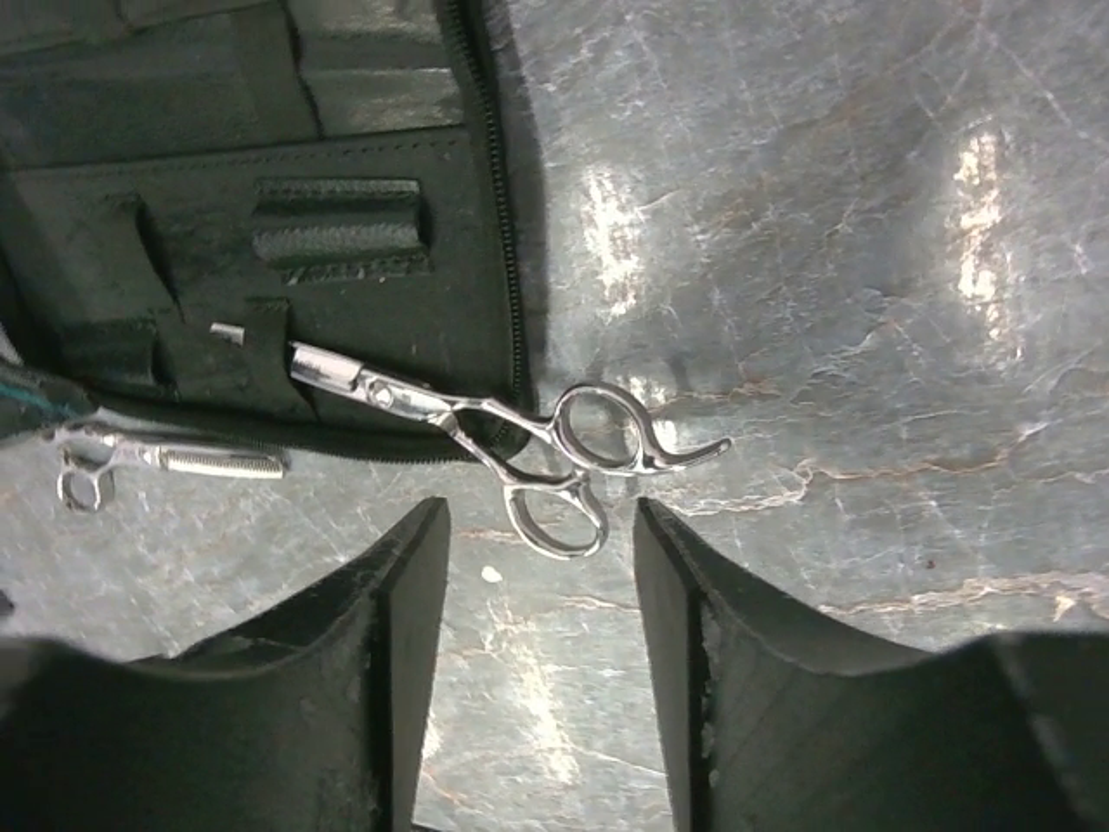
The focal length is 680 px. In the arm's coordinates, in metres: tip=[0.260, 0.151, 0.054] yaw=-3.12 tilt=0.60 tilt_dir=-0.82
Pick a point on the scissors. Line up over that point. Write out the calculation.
Scissors: pixel (337, 373)
Spot straight below the gripper: (611, 429)
Error right in the picture ≈ -0.082 m
Error up in the picture ≈ 0.009 m
Picture right, in the arm's axes = (cos(yaw), sin(yaw)) = (cos(-3.12), sin(-3.12)) = (-1.000, -0.022)
Picture up, in the arm's axes = (-sin(yaw), cos(yaw)) = (0.022, -1.000)
Move = error right × picture right + error up × picture up = -0.082 × (-1.000, -0.022) + 0.009 × (0.022, -1.000) = (0.082, -0.007) m
New position = tip + move = (0.260, 0.151) + (0.082, -0.007) = (0.342, 0.144) m
Distance to move = √(0.082² + (-0.007)²) = 0.082 m
Already lined up (within 0.02 m)? 0.082 ≥ 0.02, so no
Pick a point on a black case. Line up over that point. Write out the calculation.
Black case: pixel (279, 169)
Spot straight below the gripper: (611, 429)
Error right in the picture ≈ -0.095 m
Error up in the picture ≈ 0.066 m
Picture right, in the arm's axes = (cos(yaw), sin(yaw)) = (cos(-3.12), sin(-3.12)) = (-1.000, -0.022)
Picture up, in the arm's axes = (-sin(yaw), cos(yaw)) = (0.022, -1.000)
Move = error right × picture right + error up × picture up = -0.095 × (-1.000, -0.022) + 0.066 × (0.022, -1.000) = (0.096, -0.064) m
New position = tip + move = (0.260, 0.151) + (0.096, -0.064) = (0.356, 0.087) m
Distance to move = √(0.096² + (-0.064)²) = 0.115 m
Already lined up (within 0.02 m)? 0.115 ≥ 0.02, so no
